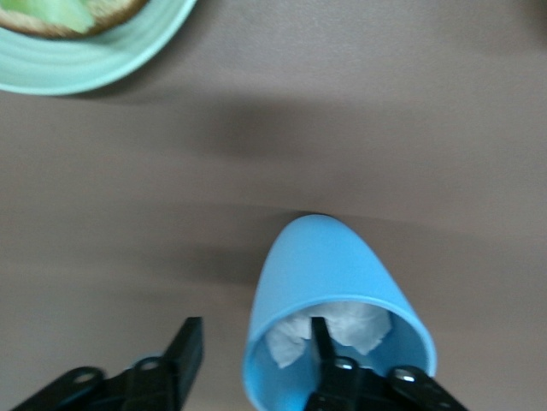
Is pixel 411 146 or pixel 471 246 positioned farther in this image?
pixel 471 246

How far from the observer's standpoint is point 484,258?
23.0 cm

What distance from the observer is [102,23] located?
0.158 metres

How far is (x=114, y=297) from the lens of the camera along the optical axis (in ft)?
0.808

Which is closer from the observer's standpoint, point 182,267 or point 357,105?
point 357,105

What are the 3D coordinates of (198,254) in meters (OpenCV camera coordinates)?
(-0.054, 0.032, 0.231)

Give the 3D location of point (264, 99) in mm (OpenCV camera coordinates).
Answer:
(-7, -63, 192)

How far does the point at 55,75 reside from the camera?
173 mm

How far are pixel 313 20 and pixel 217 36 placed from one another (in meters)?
0.052

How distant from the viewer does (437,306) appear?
0.246 metres

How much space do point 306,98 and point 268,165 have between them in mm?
46

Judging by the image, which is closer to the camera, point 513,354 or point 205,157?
point 205,157

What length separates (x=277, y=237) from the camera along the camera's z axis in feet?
0.733

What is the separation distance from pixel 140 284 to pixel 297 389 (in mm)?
139

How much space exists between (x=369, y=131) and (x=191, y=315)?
0.602 ft

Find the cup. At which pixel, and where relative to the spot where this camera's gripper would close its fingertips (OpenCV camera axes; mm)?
(329, 282), offset (31, -34, -35)

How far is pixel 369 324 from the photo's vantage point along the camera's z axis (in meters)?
0.175

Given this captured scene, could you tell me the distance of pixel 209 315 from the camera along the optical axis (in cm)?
25.2
